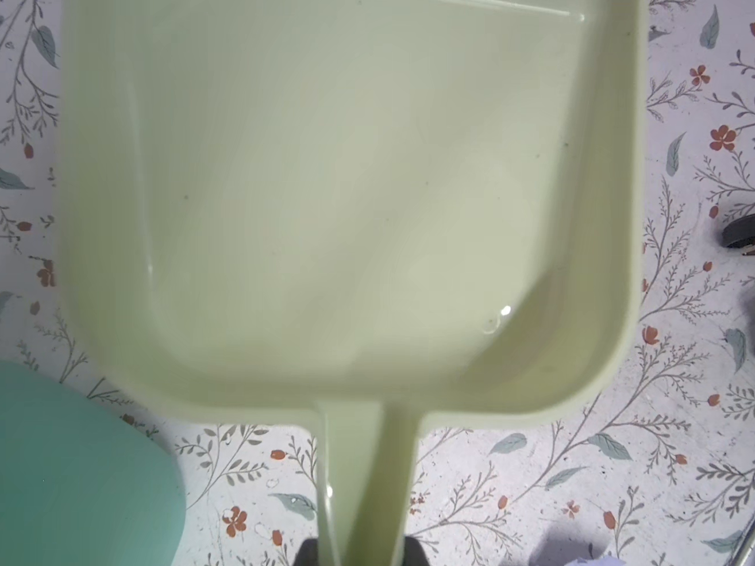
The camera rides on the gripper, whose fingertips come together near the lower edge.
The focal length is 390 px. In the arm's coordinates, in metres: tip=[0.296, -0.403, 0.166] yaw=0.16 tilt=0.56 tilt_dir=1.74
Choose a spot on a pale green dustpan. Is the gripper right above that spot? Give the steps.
Pale green dustpan: at (351, 180)
Where the gripper would land: (355, 563)
Offset right in the picture ~ -0.001 m
Offset up in the picture ~ 0.090 m
Picture right, in the arm's axes = (cos(yaw), sin(yaw)) = (cos(0.16), sin(0.16)) = (0.987, 0.159)
Picture up, in the arm's axes = (-sin(yaw), cos(yaw)) = (-0.159, 0.987)
Move = offset right * picture right + offset up * picture up = -0.001 * (0.987, 0.159) + 0.090 * (-0.159, 0.987) = (-0.015, 0.089) m
Goal = tip + move = (0.296, -0.403) + (-0.015, 0.089) = (0.281, -0.314) m
Distance to move = sqrt((-0.015)**2 + 0.089**2) = 0.090 m
Lined up (within 0.02 m)? 0.090 >= 0.02, so no
